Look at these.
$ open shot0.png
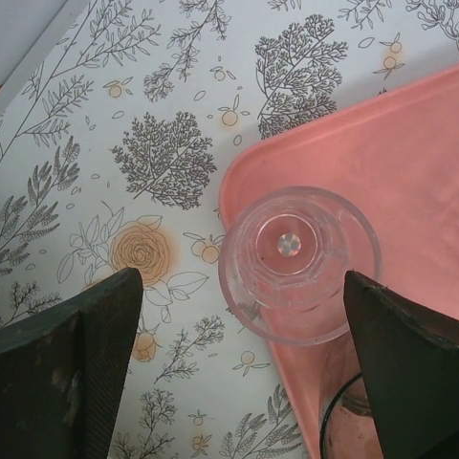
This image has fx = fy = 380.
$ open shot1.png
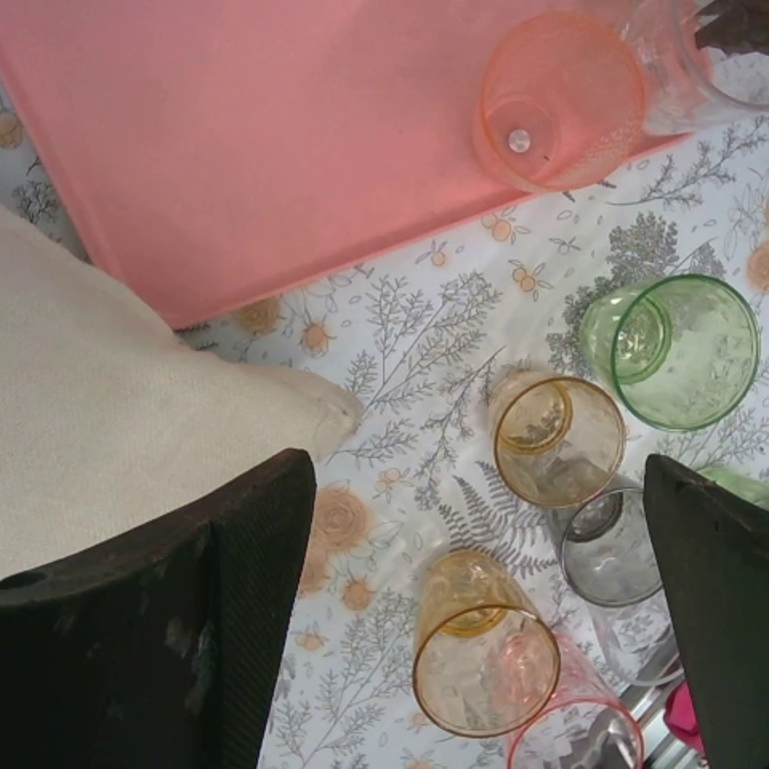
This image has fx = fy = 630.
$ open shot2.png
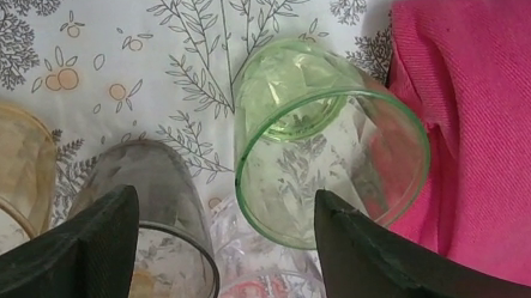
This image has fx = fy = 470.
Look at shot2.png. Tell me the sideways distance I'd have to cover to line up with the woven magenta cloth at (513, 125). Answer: The left-right offset of the woven magenta cloth at (513, 125) with respect to the end effector is 124mm to the right.
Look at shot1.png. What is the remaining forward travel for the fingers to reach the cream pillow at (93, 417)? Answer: Along where the gripper points, the separation between its tips and the cream pillow at (93, 417) is 72mm.
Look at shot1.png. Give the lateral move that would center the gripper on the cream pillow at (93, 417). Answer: Measured sideways from the fingers, the position of the cream pillow at (93, 417) is 158mm to the left.
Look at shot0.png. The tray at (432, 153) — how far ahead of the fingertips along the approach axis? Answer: The approach depth from the fingertips to the tray at (432, 153) is about 86mm.
